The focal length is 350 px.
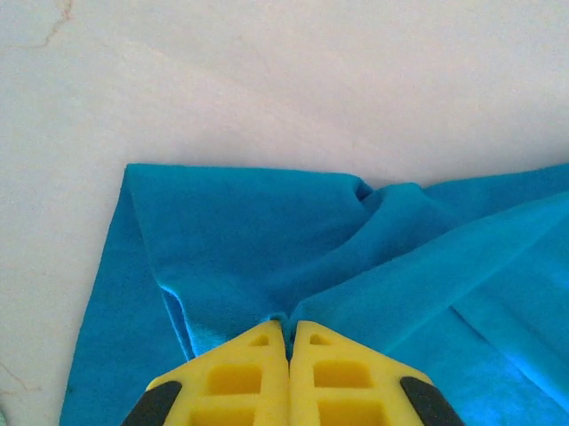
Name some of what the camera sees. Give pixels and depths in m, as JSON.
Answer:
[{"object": "teal cloth", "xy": [266, 240], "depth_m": 0.156}]

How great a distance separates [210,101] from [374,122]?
0.076m

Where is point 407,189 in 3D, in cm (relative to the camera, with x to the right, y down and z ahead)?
(5.7, -1.1, 16.3)

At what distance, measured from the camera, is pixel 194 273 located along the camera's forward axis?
149mm

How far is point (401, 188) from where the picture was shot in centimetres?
16.3

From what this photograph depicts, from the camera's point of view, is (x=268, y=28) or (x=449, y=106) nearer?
(x=268, y=28)

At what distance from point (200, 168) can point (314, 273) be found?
0.067 metres

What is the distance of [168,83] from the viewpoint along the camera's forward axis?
144 millimetres

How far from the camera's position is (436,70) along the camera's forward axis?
0.167 metres

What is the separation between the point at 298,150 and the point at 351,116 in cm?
3.0

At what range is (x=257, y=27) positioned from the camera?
0.148 meters

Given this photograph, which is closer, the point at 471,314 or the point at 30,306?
the point at 30,306

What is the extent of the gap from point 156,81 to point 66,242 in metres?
0.077

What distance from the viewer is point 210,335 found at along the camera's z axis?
0.141 meters

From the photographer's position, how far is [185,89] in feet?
0.479

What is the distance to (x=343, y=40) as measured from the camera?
156mm

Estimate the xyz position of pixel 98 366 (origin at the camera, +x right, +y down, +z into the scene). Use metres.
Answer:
(-0.083, 0.068, 0.154)
